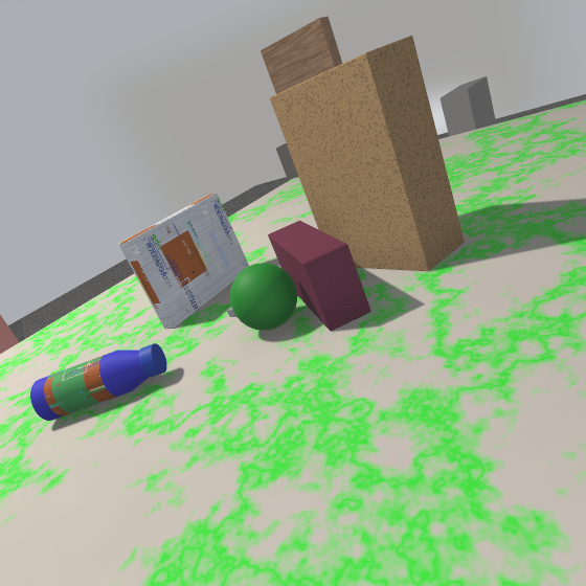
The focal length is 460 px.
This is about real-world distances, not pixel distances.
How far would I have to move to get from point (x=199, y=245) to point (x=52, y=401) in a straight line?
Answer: 10.3 inches
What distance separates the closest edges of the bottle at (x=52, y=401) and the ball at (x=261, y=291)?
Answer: 3.2 inches
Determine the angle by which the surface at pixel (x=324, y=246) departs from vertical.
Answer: 90 deg
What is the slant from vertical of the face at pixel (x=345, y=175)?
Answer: 0 deg
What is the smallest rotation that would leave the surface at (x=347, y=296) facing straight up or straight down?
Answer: 90 deg
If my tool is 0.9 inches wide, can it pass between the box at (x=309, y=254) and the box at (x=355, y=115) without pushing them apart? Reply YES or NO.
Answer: NO
